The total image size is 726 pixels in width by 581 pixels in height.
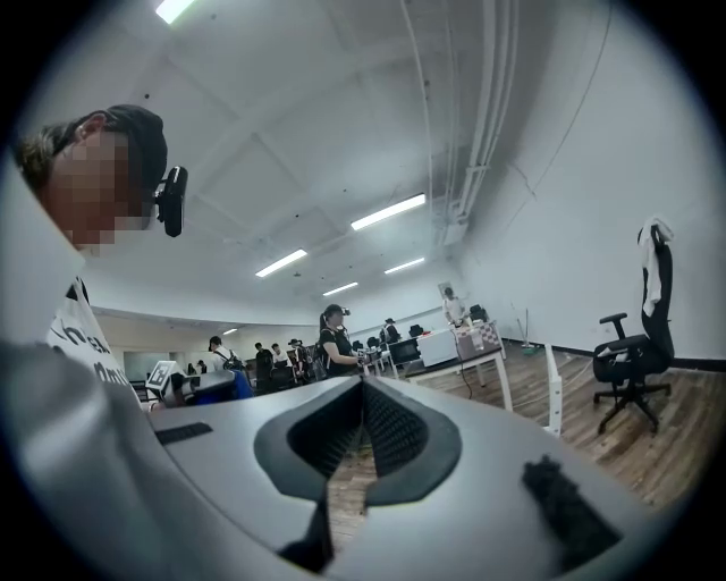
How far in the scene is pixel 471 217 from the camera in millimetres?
3436

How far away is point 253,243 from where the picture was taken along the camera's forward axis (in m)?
3.401

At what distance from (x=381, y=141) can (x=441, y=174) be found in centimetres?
133.3

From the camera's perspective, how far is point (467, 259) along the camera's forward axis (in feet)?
14.674

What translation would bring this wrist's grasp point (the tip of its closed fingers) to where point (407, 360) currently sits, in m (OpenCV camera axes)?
(0.466, 0.714, 1.706)

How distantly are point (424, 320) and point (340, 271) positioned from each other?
321.7 centimetres

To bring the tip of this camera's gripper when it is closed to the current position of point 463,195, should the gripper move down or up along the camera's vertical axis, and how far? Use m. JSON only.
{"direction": "up", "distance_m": 1.607}

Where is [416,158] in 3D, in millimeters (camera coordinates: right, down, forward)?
(865, -2309, 2455)

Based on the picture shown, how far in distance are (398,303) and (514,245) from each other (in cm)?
379.1

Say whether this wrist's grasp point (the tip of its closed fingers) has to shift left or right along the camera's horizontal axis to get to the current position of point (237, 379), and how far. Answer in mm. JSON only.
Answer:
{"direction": "left", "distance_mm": 228}

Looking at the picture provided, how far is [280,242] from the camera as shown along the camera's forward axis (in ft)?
11.945

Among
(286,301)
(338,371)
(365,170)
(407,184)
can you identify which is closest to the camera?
(338,371)

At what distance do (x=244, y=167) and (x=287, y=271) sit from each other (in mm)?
3185

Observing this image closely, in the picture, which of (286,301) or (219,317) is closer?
(219,317)

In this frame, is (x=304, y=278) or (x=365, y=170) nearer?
(x=365, y=170)

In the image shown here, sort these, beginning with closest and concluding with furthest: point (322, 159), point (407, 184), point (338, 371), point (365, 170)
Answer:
point (338, 371) < point (322, 159) < point (365, 170) < point (407, 184)

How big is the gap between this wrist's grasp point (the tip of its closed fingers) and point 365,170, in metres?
3.250

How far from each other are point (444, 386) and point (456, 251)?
13.932ft

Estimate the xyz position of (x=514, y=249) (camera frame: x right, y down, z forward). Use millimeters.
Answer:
(2516, -730, 2339)

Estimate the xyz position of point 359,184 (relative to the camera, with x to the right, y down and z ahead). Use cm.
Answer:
(-14.0, -195.0, 280.4)

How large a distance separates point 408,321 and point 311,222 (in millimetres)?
4136

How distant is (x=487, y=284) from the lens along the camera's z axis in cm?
380.5

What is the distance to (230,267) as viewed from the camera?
12.373 feet

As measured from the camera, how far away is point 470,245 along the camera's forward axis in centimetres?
406.5

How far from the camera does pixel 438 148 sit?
2.200 m

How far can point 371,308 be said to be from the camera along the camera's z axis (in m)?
5.788
